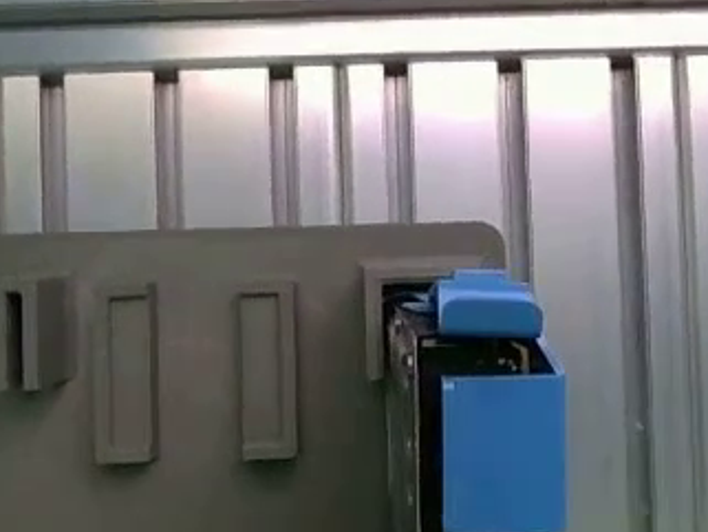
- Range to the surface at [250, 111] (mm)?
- Its depth is about 301 mm.
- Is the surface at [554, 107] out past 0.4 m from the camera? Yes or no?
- No
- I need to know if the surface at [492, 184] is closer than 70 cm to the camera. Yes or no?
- Yes
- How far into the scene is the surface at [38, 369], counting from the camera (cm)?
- The surface at [38, 369] sits about 27.4 cm away.
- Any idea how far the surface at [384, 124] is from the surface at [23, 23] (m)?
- I get 0.130 m.
